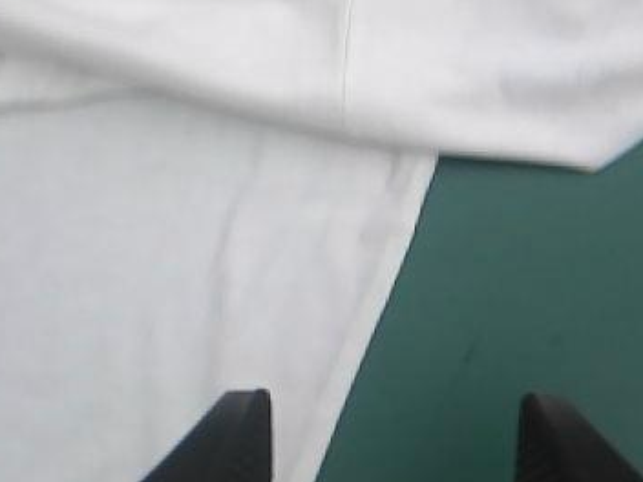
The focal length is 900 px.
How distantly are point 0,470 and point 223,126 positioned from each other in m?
0.174

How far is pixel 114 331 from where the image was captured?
0.401m

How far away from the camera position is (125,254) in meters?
0.409

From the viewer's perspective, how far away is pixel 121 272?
1.335 feet

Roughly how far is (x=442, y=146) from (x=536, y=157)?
0.040 m

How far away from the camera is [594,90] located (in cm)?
38.4

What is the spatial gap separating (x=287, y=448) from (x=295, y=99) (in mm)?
148

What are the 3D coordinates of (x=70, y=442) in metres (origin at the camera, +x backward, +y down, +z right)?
(-0.392, 0.085, -0.105)

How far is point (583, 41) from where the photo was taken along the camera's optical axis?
0.389 metres

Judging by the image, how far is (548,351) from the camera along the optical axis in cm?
37.3

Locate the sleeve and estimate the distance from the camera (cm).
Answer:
(532, 28), 39.4 cm

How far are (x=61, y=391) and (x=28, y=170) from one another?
104mm

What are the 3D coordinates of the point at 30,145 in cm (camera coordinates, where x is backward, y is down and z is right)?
(-43.0, -4.5, -13.5)

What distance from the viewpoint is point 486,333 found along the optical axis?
37.9 cm

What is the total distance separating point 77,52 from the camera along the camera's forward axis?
41.7 centimetres
